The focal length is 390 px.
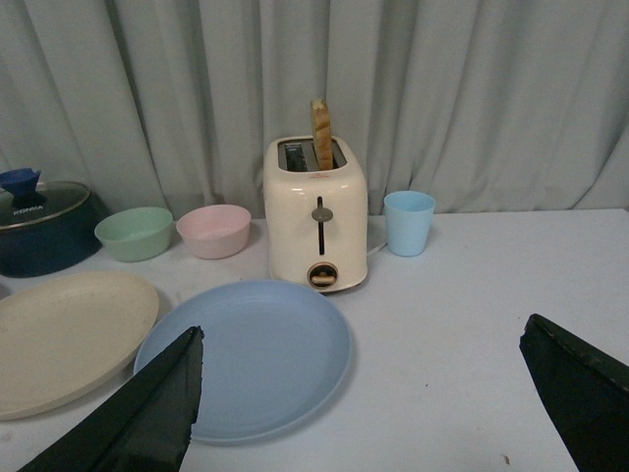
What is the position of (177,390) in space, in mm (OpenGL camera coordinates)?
(-30, -32, -84)

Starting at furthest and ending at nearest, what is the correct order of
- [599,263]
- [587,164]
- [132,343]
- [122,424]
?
1. [587,164]
2. [599,263]
3. [132,343]
4. [122,424]

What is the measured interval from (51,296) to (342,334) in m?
0.394

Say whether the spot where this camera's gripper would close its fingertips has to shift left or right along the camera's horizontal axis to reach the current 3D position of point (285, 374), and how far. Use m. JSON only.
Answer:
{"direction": "left", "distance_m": 0.039}

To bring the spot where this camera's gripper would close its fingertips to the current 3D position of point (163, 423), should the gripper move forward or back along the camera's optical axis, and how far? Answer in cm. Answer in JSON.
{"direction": "back", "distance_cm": 2.2}

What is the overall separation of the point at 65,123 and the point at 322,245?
0.462 meters

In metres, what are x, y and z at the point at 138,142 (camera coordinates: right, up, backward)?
(-0.284, 0.159, -0.626)

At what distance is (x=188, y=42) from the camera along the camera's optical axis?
54.4 centimetres

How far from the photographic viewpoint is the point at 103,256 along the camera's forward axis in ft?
2.056

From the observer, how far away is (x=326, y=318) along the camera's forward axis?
0.467 metres

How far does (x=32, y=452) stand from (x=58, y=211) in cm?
34.5

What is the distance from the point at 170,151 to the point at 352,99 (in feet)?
1.002

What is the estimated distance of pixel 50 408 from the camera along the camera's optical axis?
14.27 inches

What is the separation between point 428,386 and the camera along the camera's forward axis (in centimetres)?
39.9

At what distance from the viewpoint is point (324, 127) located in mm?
501

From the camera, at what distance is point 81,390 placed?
37.0cm

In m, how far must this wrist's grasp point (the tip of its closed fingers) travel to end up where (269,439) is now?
0.299

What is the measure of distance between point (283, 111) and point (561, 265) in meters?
0.478

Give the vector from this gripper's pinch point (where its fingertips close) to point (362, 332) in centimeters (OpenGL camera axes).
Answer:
(4.8, -8.7, -36.6)

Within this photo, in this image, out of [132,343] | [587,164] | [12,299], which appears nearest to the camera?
[132,343]

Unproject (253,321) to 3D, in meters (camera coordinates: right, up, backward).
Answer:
(-0.076, -0.099, -0.482)

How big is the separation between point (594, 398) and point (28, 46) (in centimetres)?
72.4

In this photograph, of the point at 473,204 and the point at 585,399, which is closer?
the point at 585,399

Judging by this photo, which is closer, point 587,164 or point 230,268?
point 230,268

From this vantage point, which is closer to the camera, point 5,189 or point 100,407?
point 100,407

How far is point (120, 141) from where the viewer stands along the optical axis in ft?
2.031

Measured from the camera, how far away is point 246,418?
1.201 ft
